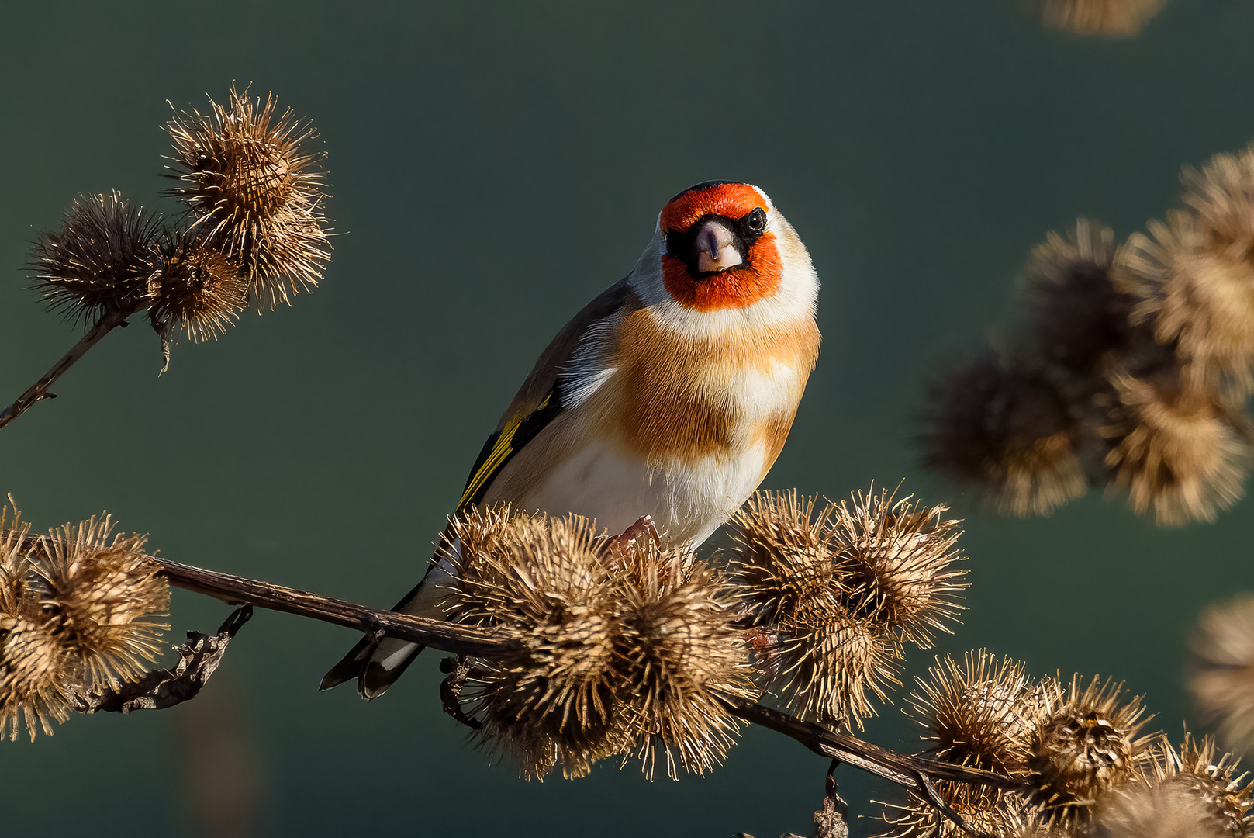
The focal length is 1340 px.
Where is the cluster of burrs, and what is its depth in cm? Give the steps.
Position in the image: (694, 625)
Endpoints: (475, 663), (961, 580)
Size in the image = √((961 - 475)² + (663 - 580)²) = 493 px
Physical size ≈ 7.9 cm
Depth = focal length × physical size / size in the image = 1340 × 7.9 / 493 = 21.5 cm
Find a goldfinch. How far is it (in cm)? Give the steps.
Position in the image: (650, 396)
Endpoints: (364, 693), (800, 241)
Size in the image = √((800 - 364)² + (693 - 241)²) = 628 px
Physical size ≈ 13.4 cm
Depth = focal length × physical size / size in the image = 1340 × 13.4 / 628 = 28.6 cm
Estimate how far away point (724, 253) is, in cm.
28.0
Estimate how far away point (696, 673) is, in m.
0.197
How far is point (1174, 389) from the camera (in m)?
0.189
